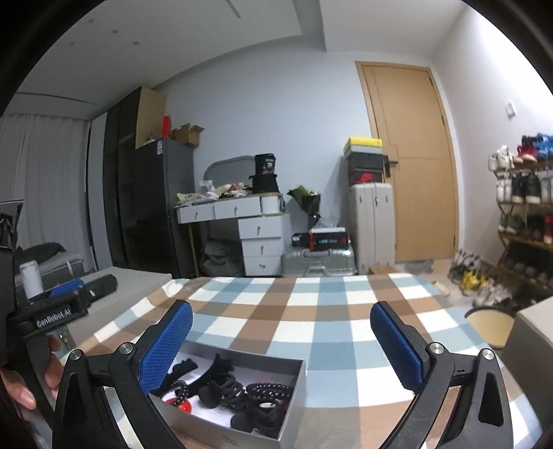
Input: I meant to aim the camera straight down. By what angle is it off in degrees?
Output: approx. 84°
